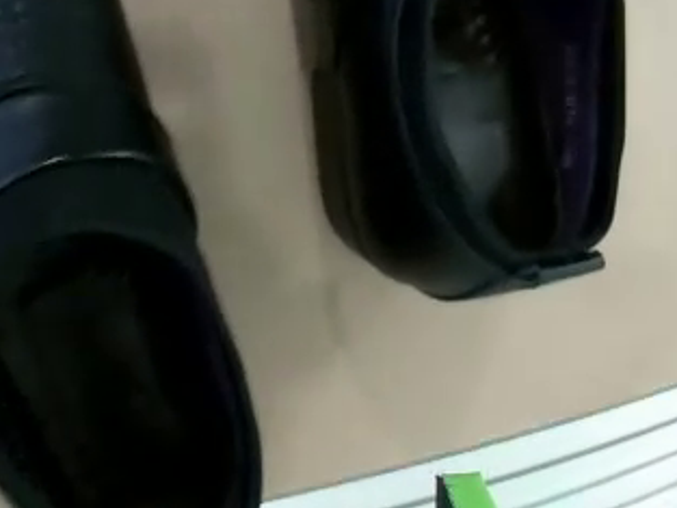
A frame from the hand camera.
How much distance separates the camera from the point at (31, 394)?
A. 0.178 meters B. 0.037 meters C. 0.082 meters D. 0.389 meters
A
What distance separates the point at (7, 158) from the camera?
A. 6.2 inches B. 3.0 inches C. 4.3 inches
A
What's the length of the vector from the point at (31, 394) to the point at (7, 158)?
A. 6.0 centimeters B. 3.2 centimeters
A
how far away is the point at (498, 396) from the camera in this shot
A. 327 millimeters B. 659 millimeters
A
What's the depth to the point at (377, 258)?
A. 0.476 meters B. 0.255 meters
B
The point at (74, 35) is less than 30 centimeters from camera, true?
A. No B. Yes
B
